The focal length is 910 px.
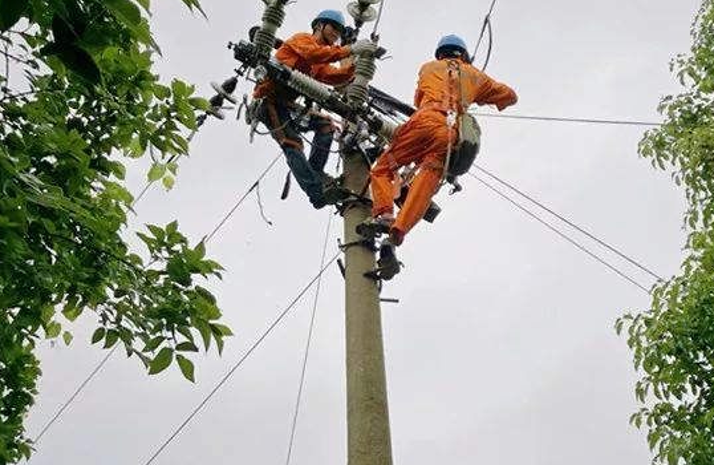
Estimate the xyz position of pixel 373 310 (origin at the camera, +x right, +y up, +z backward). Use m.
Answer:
(0.07, -0.34, -3.95)

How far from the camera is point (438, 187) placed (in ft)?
16.6

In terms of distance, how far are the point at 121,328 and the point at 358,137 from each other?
6.54 feet

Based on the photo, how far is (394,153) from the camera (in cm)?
491

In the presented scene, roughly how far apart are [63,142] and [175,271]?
71 cm

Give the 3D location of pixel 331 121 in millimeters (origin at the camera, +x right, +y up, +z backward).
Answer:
(-153, 662, -5417)

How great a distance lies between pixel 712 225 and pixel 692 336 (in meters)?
1.16

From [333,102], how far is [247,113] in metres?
0.66

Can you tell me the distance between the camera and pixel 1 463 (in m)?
3.86

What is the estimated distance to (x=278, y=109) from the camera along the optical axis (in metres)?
5.47

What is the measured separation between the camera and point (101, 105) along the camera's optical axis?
3.90 meters

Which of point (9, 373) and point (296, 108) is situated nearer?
point (9, 373)

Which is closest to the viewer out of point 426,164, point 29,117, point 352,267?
point 29,117

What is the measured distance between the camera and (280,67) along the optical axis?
5.20 metres

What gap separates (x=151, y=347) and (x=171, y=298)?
271mm

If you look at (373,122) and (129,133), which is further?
(373,122)

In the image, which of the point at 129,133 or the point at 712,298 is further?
the point at 712,298

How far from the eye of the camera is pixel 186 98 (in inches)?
152

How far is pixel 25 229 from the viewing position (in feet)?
9.99

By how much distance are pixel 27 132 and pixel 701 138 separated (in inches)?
181

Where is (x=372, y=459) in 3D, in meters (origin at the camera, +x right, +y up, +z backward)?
(0.06, -0.84, -3.42)

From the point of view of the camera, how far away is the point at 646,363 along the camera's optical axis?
5.48m

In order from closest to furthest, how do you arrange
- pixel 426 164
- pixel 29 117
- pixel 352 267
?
pixel 29 117 → pixel 352 267 → pixel 426 164
